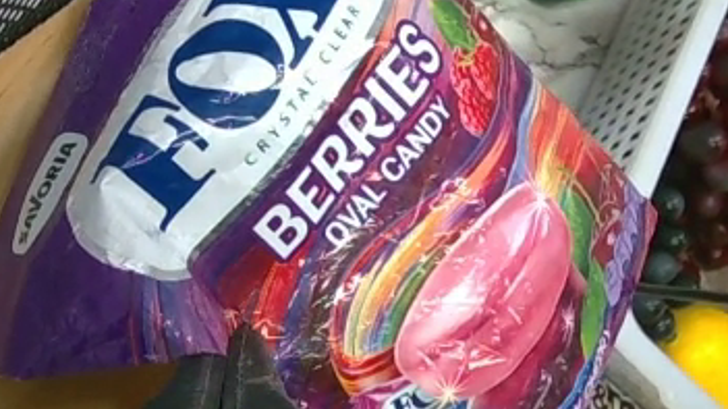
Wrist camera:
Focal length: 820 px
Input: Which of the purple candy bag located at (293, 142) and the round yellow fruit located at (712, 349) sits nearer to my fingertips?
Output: the purple candy bag
